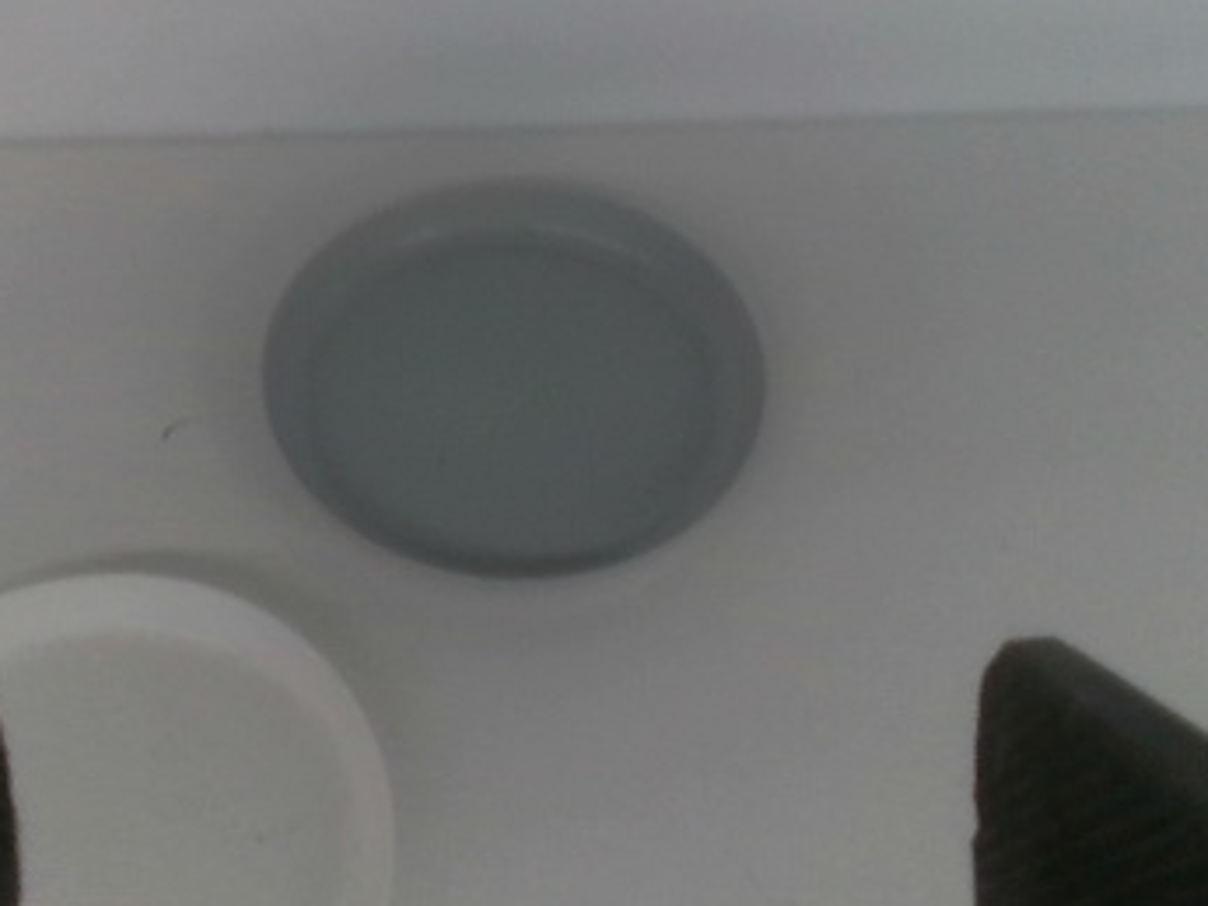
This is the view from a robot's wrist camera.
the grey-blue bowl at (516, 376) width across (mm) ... 188
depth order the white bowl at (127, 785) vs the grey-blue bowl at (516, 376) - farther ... grey-blue bowl
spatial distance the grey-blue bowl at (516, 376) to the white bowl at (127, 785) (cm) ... 20.8
